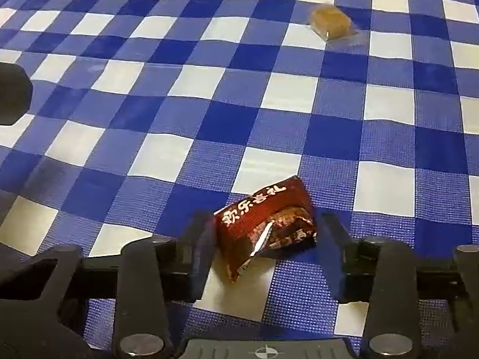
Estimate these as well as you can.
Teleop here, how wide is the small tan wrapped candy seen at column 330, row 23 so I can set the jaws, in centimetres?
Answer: Just about 2.9 cm.
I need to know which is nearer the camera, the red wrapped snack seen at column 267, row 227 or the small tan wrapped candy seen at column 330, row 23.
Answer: The closer one is the red wrapped snack.
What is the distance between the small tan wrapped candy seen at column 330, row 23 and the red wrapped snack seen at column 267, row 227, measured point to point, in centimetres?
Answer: Looks like 16.3 cm.
